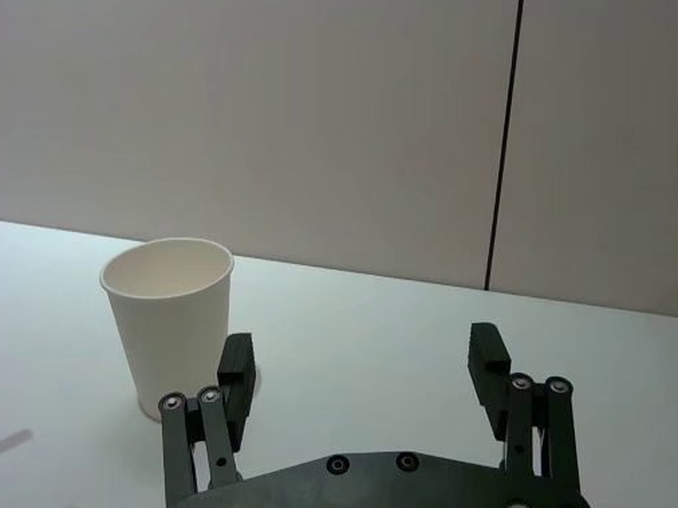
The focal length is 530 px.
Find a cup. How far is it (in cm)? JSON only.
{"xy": [168, 283], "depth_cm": 40.8}
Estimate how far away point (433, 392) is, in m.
0.423
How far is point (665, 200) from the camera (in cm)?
47.8
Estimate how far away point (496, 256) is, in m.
0.546
